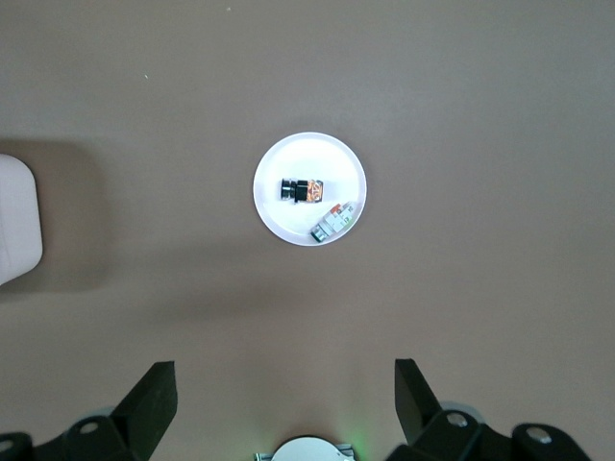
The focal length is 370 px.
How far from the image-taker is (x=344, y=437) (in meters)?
0.702

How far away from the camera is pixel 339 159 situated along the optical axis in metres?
0.610

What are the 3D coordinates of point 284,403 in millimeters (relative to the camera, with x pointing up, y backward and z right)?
(-319, -687, -46)

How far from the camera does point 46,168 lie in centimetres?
60.8

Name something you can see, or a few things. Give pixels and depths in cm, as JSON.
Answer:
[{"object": "orange switch", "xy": [300, 190], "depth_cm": 60.1}]

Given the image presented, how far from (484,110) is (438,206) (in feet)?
0.557

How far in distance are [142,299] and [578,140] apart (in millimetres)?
789

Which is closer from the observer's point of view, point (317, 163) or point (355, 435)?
point (317, 163)

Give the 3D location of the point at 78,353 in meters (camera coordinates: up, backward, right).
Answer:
(-0.220, -0.664, -0.417)

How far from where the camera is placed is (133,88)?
1.933 ft

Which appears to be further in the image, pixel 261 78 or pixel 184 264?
pixel 184 264

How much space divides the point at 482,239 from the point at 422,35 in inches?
13.81

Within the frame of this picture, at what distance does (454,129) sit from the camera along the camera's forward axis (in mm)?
607

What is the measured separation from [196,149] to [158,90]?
10.8 centimetres

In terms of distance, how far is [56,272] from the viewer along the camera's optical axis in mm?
638

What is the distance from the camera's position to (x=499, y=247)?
0.642 meters

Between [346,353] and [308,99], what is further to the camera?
[346,353]

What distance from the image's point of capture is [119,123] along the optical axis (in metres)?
0.598
